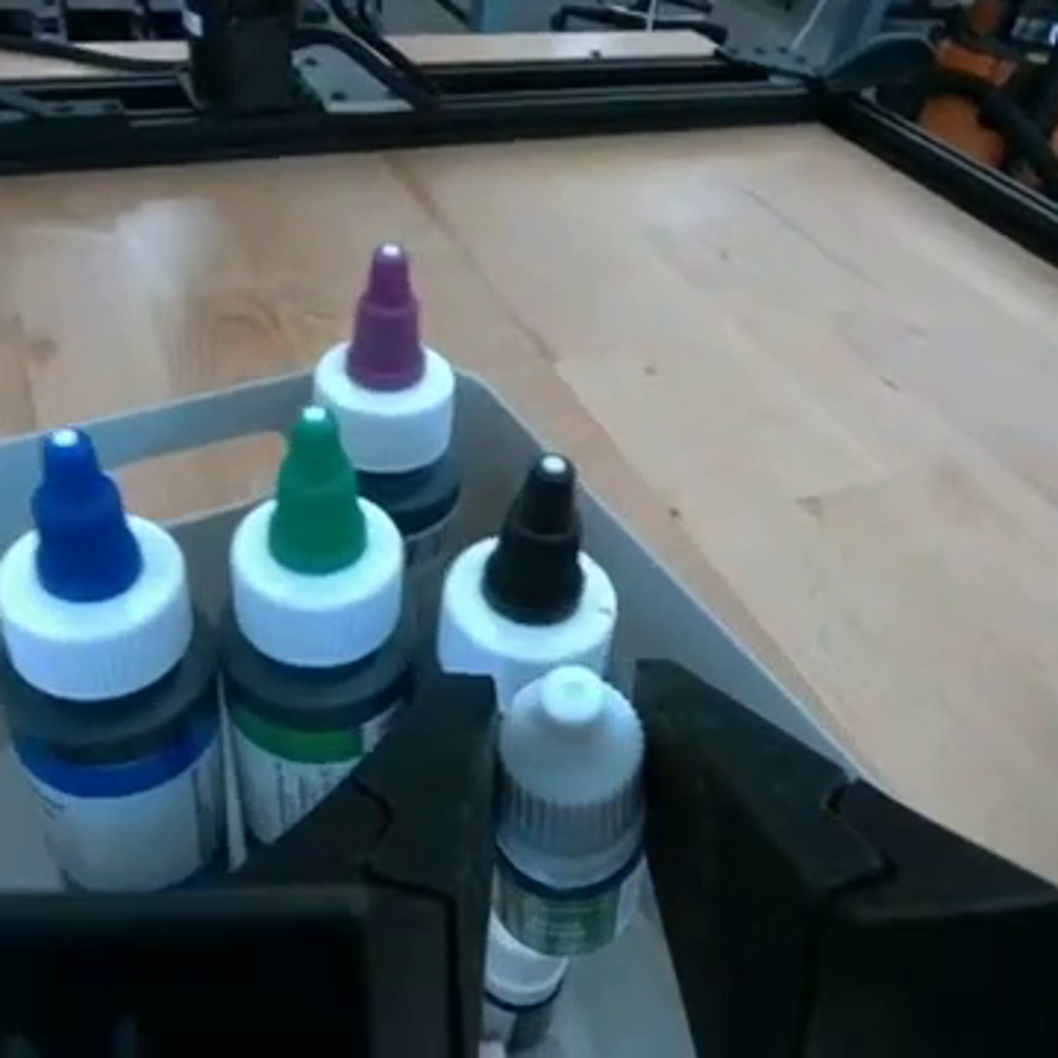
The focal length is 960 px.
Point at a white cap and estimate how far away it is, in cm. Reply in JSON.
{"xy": [92, 650], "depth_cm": 13.8}
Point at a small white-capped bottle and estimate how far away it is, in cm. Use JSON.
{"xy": [568, 824], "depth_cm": 9.1}
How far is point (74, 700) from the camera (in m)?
0.144
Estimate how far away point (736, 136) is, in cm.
57.2
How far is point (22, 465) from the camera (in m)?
0.197
